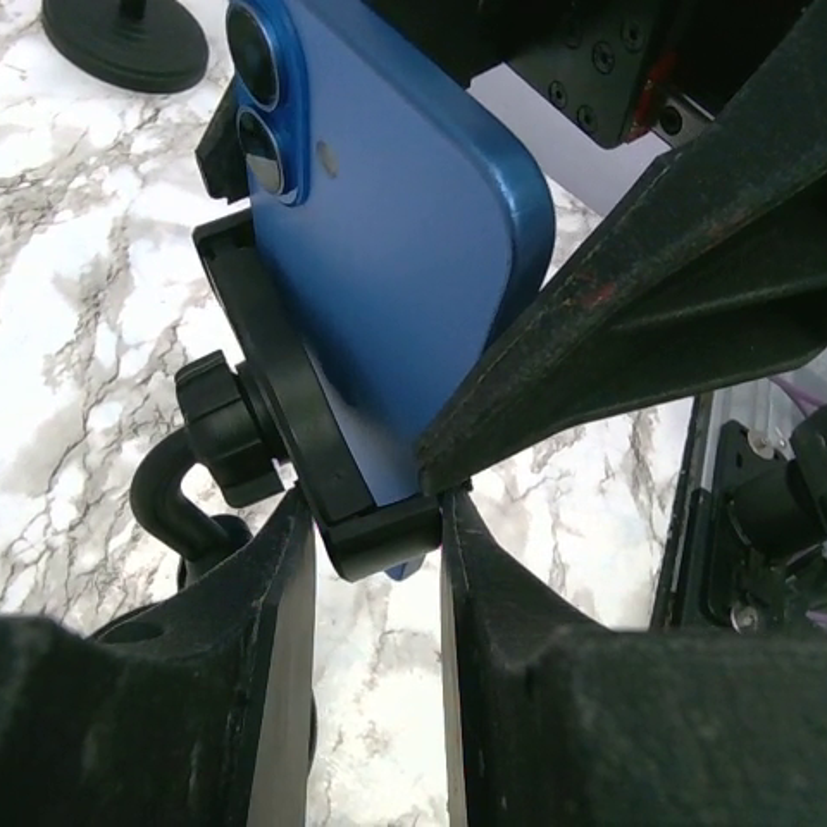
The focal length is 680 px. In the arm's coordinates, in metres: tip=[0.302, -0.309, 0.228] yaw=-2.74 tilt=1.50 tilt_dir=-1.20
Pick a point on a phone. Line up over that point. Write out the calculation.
Phone: pixel (402, 211)
Spot straight below the gripper: (384, 506)
Gap right in the picture: about -0.026 m (measured parallel to the ground, though from here the point appears right of the landing spot)
Gap up in the picture: about 0.008 m
Picture right, in the arm's axes = (cos(yaw), sin(yaw)) = (cos(-2.74), sin(-2.74)) = (-0.920, -0.391)
Picture up, in the arm's axes = (-sin(yaw), cos(yaw)) = (0.391, -0.920)
Move = gap right * picture right + gap up * picture up = -0.026 * (-0.920, -0.391) + 0.008 * (0.391, -0.920) = (0.027, 0.003) m
New position = tip + move = (0.302, -0.309) + (0.027, 0.003) = (0.329, -0.306) m
Length of the move = sqrt(0.027^2 + 0.003^2) = 0.027 m
Lined up to begin with (within 0.02 m)? 0.027 >= 0.02, so no
